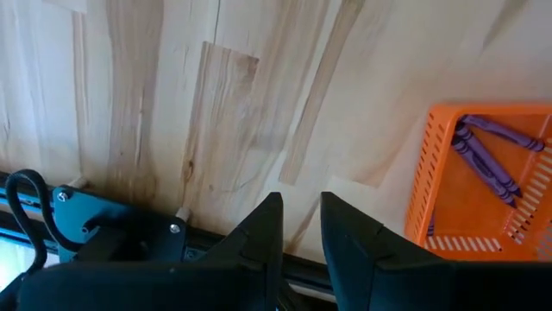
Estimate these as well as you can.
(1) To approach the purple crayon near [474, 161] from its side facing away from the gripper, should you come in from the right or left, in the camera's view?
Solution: right
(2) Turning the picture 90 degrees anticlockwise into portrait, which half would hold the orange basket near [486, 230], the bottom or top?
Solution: top
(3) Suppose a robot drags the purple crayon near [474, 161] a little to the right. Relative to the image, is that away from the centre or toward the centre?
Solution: away from the centre
